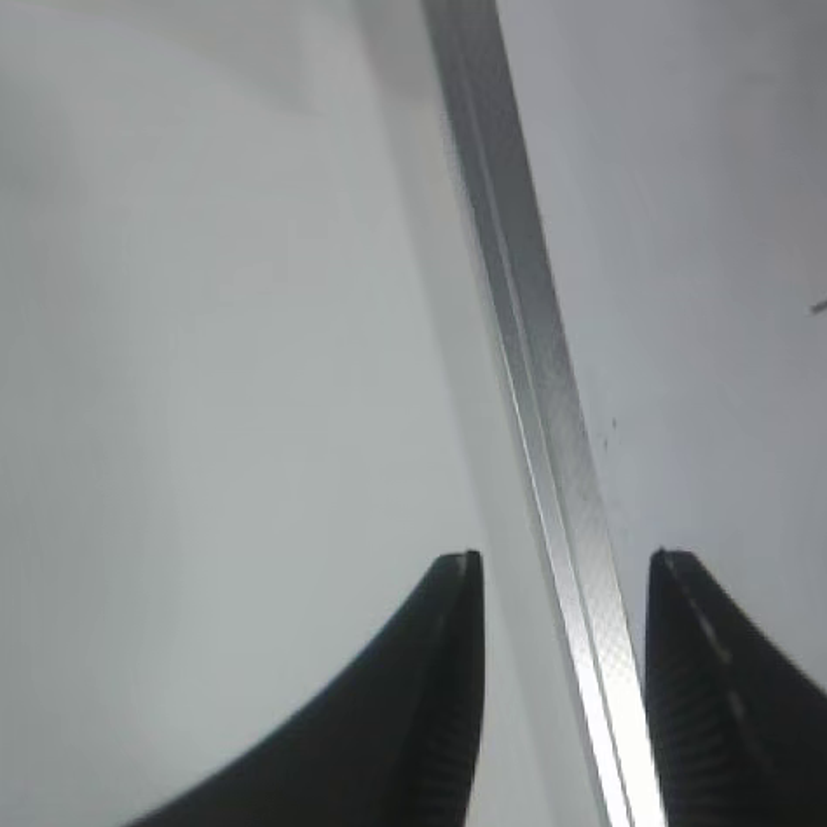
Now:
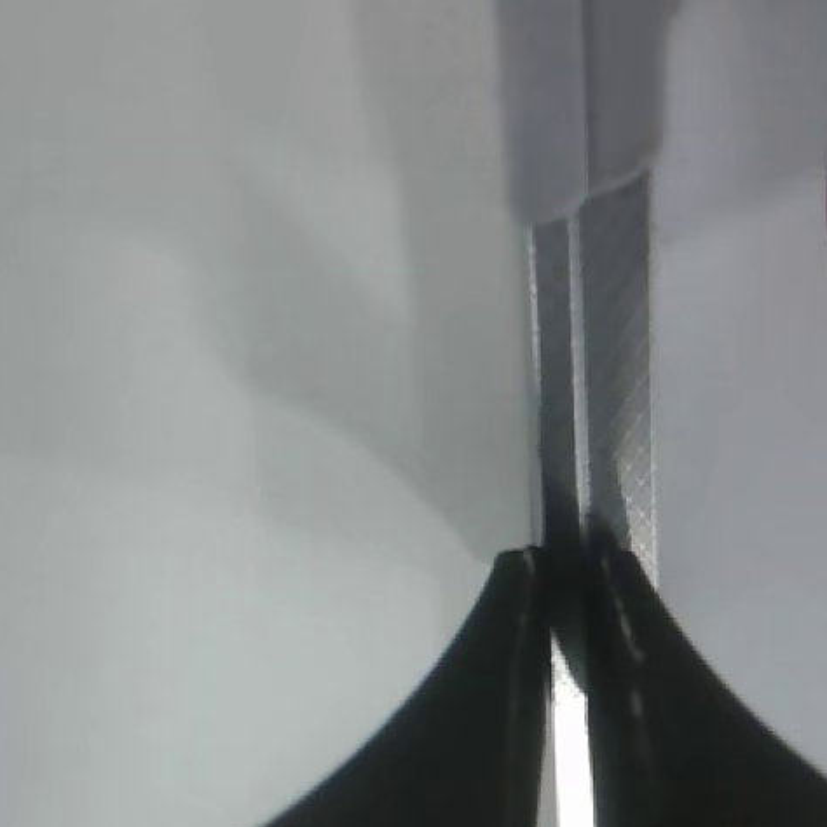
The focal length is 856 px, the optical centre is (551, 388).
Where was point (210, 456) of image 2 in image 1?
out of view
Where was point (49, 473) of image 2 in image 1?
out of view
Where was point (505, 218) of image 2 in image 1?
out of view
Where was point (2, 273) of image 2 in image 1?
out of view
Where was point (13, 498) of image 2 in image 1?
out of view
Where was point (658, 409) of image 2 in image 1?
out of view
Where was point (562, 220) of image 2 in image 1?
out of view
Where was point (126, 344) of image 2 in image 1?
out of view
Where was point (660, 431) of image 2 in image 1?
out of view
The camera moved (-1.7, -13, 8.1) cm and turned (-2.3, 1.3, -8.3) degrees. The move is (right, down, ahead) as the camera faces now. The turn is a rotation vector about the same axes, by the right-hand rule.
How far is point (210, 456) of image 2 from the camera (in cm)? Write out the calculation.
In image 1: out of view, so can't triangulate
Depth ≈ 11.6 cm
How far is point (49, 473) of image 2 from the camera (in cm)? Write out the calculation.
In image 1: out of view, so can't triangulate
Depth ≈ 11.5 cm
